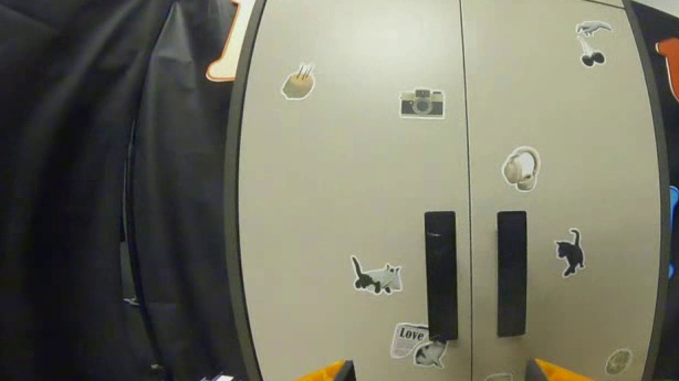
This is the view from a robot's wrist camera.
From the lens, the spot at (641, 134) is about 29.2 cm away.
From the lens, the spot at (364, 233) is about 34.4 cm away.
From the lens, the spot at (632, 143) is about 29.4 cm away.
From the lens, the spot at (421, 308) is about 32.7 cm away.
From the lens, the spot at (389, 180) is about 34.3 cm away.
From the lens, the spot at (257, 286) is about 36.3 cm away.
